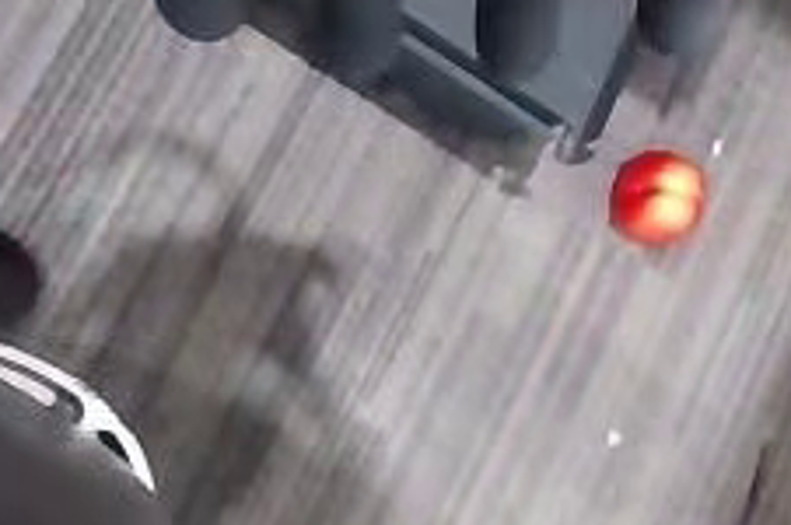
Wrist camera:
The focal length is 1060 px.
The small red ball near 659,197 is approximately 5.9 centimeters in width.
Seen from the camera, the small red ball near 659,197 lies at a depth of 66.8 centimeters.
